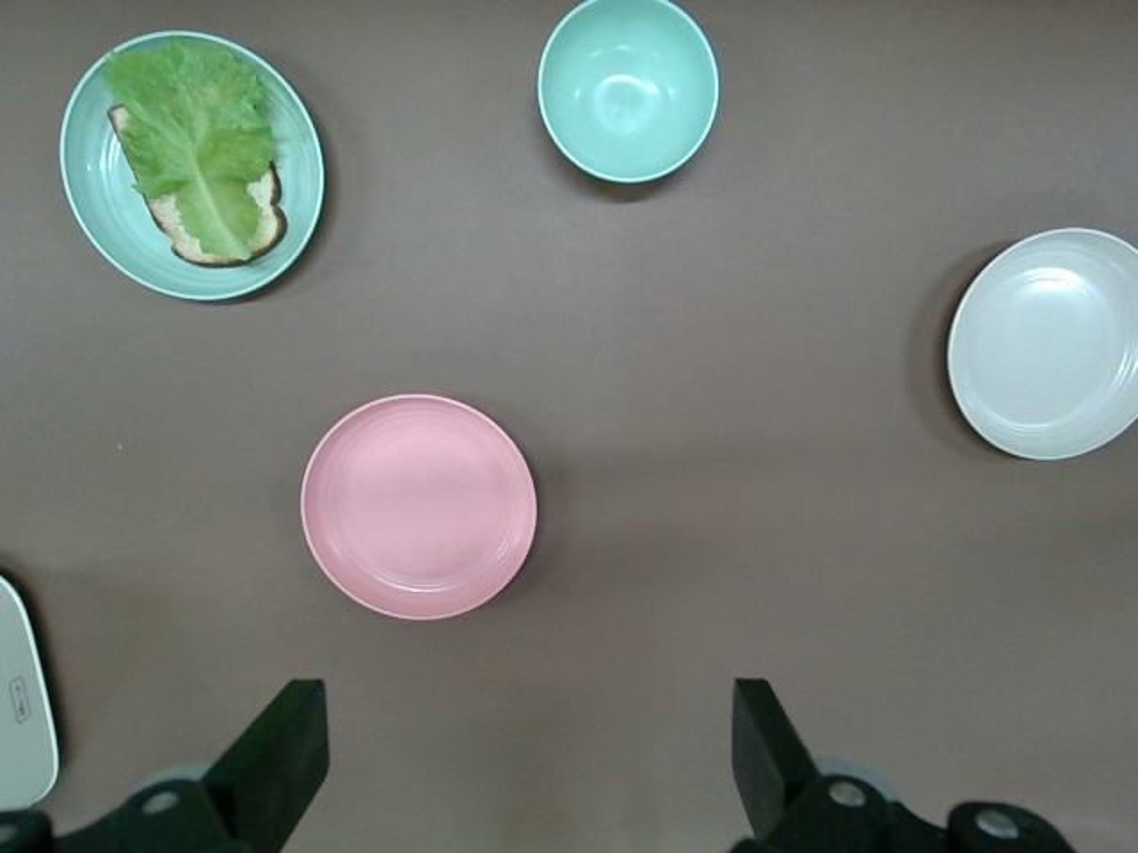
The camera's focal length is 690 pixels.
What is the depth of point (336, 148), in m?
0.56
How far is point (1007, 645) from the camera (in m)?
0.65
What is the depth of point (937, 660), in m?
0.65
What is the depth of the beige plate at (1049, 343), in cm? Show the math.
True size ≈ 19.3 cm
Edge pixels: (1041, 233), (1041, 459)
Size in the image = 459 - 233 = 226 px
Depth = focal length × true size / size in the image = 690 × 19.3 / 226 = 58.9 cm
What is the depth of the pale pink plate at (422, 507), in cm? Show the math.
True size ≈ 19.9 cm
Edge pixels: (301, 507), (537, 507)
Size in the image = 537 - 301 = 236 px
Depth = focal length × true size / size in the image = 690 × 19.9 / 236 = 58.2 cm
